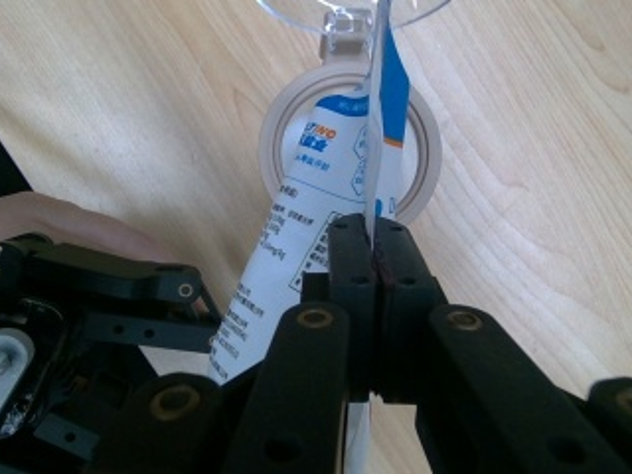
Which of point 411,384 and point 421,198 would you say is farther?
point 421,198

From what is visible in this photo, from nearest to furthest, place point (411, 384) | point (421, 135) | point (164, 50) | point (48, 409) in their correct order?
point (411, 384) < point (48, 409) < point (421, 135) < point (164, 50)

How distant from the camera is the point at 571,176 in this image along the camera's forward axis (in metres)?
0.279

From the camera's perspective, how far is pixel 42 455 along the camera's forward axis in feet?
0.491

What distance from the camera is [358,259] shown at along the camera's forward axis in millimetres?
91

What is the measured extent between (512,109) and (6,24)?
0.323 metres

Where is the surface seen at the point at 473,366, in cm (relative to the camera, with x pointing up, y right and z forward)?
(-1.9, 2.3, 6.1)

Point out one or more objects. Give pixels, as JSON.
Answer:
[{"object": "pouch", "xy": [326, 186]}, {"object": "clear lid", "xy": [342, 6]}]

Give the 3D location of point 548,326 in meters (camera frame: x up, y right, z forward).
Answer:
(-0.060, 0.155, 0.281)

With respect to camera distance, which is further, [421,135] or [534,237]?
[534,237]

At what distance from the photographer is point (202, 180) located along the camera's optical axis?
27.3cm

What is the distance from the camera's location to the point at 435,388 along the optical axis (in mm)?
72

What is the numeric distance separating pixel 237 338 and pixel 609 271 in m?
0.261

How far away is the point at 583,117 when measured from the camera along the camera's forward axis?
0.278 m

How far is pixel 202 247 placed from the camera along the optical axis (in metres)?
0.274

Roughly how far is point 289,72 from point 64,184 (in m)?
0.158

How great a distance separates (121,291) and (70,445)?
5.8 centimetres

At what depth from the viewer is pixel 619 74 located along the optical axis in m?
0.278
